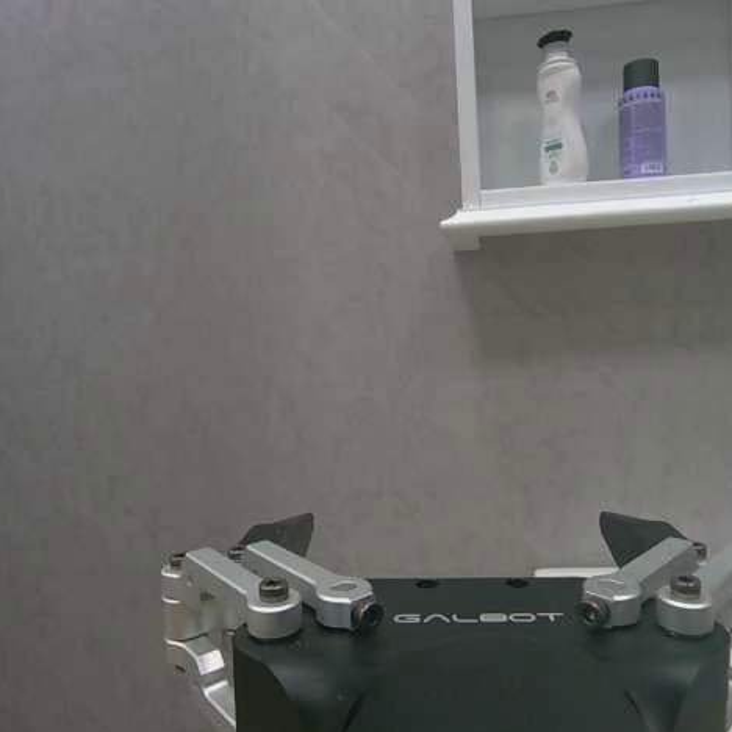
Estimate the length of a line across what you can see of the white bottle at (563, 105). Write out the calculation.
Actual size ≈ 3.7 cm
Edges: (540, 106), (579, 105)
Size in pixels = √((579 − 540)² + (106 − 105)²) = 39 px
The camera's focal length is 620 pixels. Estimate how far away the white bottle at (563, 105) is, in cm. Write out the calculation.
Depth = focal length × actual size / size in pixels = 620 × 3.7 / 39 = 58.8 cm
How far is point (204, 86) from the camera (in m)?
0.706
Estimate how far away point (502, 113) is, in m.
0.663
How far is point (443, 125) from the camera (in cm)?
67.5
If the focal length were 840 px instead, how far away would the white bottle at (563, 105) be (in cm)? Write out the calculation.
Depth = focal length × actual size / size in pixels = 840 × 3.7 / 39 = 79.7 cm
